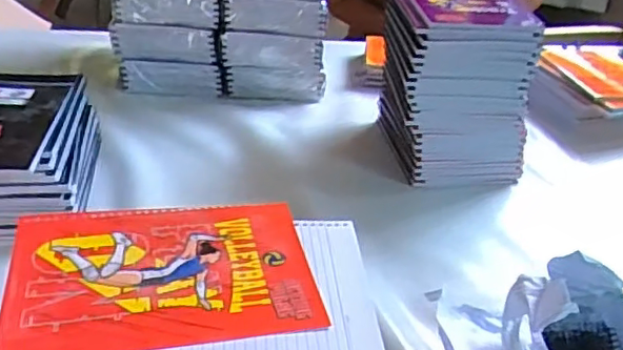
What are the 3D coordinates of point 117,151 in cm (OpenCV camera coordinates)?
(-26.8, -3.2, 89.8)

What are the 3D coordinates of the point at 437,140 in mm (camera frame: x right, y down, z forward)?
(171, -47, 871)

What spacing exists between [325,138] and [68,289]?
23.95 inches

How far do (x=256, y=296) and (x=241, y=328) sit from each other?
3.1 cm

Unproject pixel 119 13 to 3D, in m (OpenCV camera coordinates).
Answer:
(-0.306, -0.258, 1.038)

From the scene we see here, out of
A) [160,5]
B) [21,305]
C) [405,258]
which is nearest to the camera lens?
[21,305]

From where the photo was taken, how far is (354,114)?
1.073m

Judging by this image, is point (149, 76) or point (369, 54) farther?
point (369, 54)

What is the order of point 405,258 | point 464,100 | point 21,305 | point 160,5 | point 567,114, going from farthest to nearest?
1. point 567,114
2. point 160,5
3. point 464,100
4. point 405,258
5. point 21,305

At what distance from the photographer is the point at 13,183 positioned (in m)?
0.689

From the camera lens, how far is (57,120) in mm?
741

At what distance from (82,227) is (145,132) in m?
0.496

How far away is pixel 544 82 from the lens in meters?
1.176

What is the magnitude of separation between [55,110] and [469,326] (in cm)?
52.3

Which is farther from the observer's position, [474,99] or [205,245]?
[474,99]

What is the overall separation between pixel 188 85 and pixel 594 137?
71.7cm

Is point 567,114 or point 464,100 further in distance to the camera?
point 567,114

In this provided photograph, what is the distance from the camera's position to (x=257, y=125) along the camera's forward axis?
3.307ft

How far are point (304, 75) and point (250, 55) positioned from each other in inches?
3.80

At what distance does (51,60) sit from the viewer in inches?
51.05

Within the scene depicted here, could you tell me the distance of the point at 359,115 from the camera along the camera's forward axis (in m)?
1.069

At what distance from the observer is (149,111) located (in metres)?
1.028

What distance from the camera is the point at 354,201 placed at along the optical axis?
0.857 metres
